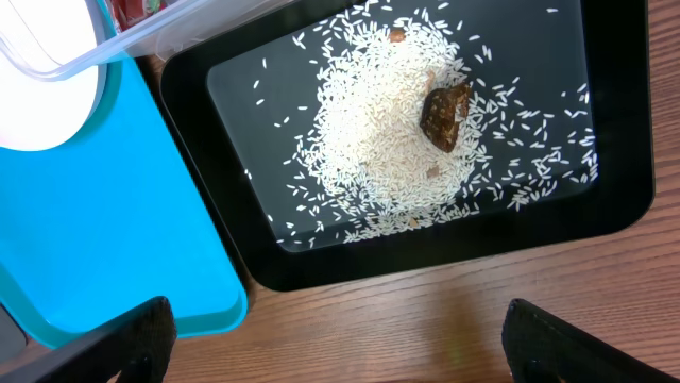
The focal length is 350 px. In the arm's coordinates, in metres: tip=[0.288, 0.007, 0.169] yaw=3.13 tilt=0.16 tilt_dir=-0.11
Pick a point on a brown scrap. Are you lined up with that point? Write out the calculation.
Brown scrap: pixel (447, 101)
Where the gripper would land: (375, 145)
Error right in the picture: about 0.044 m
Error up in the picture: about 0.035 m
Picture right, in the arm's axes = (cos(yaw), sin(yaw)) = (cos(3.13), sin(3.13)) = (-1.000, 0.012)
Picture up, in the arm's axes = (-sin(yaw), cos(yaw)) = (-0.012, -1.000)
Move = error right * picture right + error up * picture up = 0.044 * (-1.000, 0.012) + 0.035 * (-0.012, -1.000) = (-0.044, -0.034) m
Target = tip + move = (0.288, 0.007) + (-0.044, -0.034) = (0.244, -0.027) m
Length of the move = sqrt((-0.044)^2 + (-0.034)^2) = 0.056 m
Lined up (within 0.02 m)? 0.056 >= 0.02, so no
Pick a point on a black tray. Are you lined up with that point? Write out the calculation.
Black tray: pixel (593, 212)
Where the gripper would land: (375, 145)
Error right in the picture: about 0.150 m
Error up in the picture: about -0.036 m
Picture right, in the arm's axes = (cos(yaw), sin(yaw)) = (cos(3.13), sin(3.13)) = (-1.000, 0.012)
Picture up, in the arm's axes = (-sin(yaw), cos(yaw)) = (-0.012, -1.000)
Move = error right * picture right + error up * picture up = 0.150 * (-1.000, 0.012) + (-0.036) * (-0.012, -1.000) = (-0.150, 0.038) m
Target = tip + move = (0.288, 0.007) + (-0.150, 0.038) = (0.138, 0.045) m
Length of the move = sqrt((-0.150)^2 + 0.038^2) = 0.155 m
Lined up (within 0.02 m)? 0.155 >= 0.02, so no
